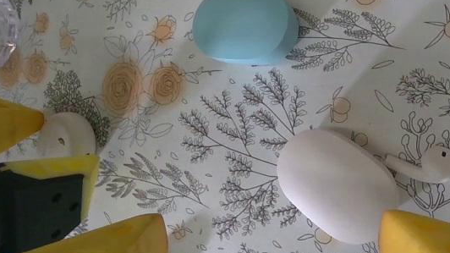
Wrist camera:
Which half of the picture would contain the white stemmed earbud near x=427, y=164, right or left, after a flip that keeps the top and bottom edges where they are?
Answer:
left
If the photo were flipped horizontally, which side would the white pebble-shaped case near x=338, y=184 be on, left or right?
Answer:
left
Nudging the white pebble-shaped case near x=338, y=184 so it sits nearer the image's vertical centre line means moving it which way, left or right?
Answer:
left
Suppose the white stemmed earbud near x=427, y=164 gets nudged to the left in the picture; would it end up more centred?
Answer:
yes
